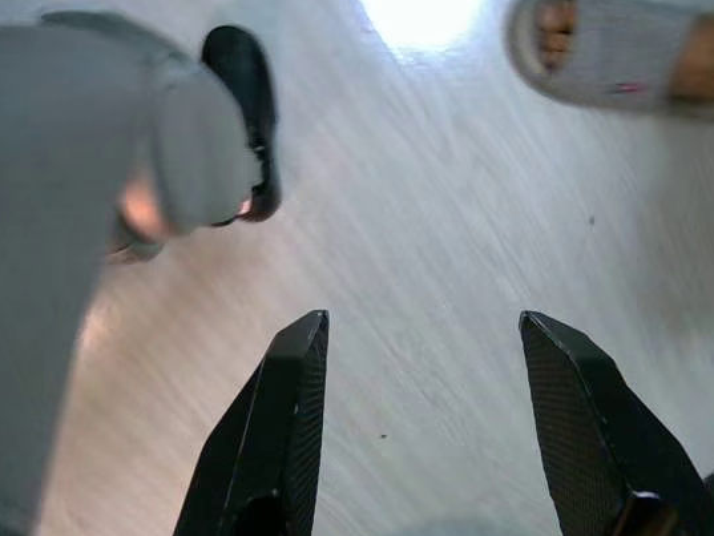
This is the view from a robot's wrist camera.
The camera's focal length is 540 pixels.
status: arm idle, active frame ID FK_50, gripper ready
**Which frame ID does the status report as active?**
FK_50

**Distance to point (621, 216) exceeds distance to the grey slipper seen at (608, 45) by how much? No need to be exact.**
~10 centimeters.

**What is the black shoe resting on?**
the pale floor

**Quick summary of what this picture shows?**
A wrist-camera view of an open gripper above a light floor, with people's feet and a grey-clothed leg near the edges.

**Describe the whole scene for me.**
The camera looks down at a pale, wood-grain floor, with two dark ridged gripper jaws open at the bottom. Someone in grey trousers and a black shoe is at the left, and a foot in a grey open-toed slipper is at the upper right. A bright light reflects off the floor at the top, and a few small dark specks are scattered around.

